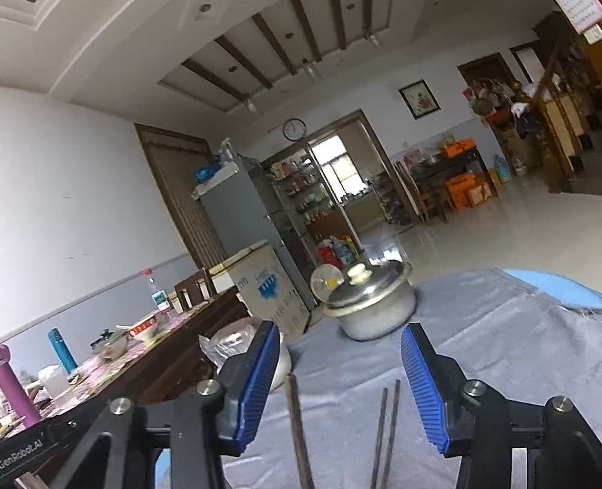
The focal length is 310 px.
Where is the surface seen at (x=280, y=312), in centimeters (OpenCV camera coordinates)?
(-16.2, 53.0, 237.6)

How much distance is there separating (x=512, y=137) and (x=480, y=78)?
1171mm

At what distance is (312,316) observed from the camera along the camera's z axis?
9.716 feet

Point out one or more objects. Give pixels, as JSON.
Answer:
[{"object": "slim dark chopsticks", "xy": [303, 456]}]

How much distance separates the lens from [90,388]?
0.554 m

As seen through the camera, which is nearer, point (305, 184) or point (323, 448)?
point (323, 448)

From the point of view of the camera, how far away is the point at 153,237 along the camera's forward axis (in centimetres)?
236.9

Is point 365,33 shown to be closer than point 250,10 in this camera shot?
No

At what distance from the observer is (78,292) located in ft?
4.787

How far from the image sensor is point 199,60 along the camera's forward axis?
8.477 feet

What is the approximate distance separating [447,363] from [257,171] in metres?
3.542

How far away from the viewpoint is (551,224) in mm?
1827

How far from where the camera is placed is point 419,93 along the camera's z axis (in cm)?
422.9

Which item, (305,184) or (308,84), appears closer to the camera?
(308,84)

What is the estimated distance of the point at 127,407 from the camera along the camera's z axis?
67 mm

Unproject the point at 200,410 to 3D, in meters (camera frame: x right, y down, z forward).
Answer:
(-0.026, 0.042, 0.067)

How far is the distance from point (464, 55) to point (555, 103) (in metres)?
2.561

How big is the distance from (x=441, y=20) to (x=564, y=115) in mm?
3022
